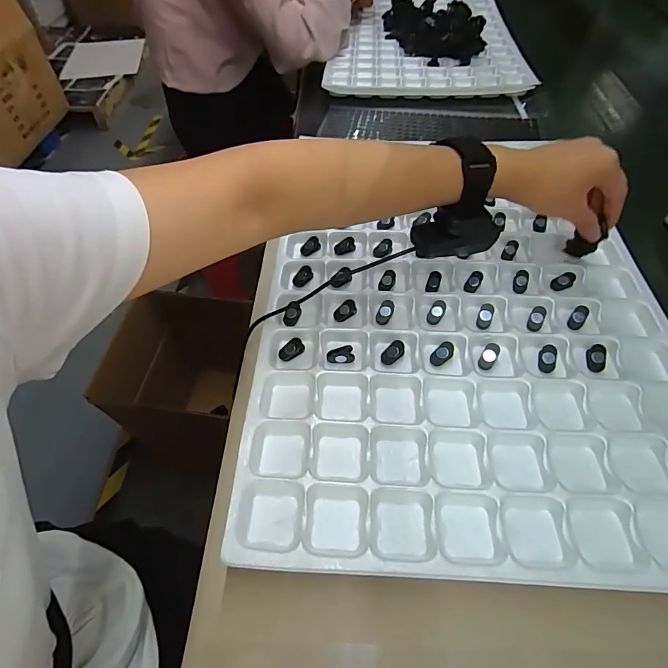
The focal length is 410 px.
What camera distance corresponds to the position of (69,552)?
355mm

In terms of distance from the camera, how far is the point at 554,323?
1.201 ft

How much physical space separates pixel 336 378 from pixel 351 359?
24mm

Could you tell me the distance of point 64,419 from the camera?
1068mm

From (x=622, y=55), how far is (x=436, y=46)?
1.962 feet

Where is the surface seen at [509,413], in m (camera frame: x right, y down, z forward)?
(0.136, 0.062, 0.316)

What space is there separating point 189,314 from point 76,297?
28.89 inches

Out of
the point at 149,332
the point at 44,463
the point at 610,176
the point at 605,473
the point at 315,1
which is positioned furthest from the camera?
the point at 44,463

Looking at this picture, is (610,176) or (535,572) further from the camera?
(610,176)

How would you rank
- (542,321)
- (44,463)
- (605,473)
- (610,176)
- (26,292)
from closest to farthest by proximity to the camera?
(26,292) → (605,473) → (610,176) → (542,321) → (44,463)

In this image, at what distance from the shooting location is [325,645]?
0.847ft

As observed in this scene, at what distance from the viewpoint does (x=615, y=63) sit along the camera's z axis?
1012 millimetres

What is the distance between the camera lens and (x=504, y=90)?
0.674 metres

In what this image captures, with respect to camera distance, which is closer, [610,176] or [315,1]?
[610,176]

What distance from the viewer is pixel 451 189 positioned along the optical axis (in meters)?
0.305

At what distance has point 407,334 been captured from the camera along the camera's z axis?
13.95 inches

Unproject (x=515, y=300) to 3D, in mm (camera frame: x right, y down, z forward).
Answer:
(168, -31, 378)

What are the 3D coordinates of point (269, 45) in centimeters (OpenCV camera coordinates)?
(-11.0, -49.7, 70.5)

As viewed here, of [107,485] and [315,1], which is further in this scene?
[107,485]

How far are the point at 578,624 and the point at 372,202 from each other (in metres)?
0.310

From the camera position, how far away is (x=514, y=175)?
316mm

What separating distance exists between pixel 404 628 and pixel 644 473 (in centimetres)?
19.6

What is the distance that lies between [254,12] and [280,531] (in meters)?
0.778
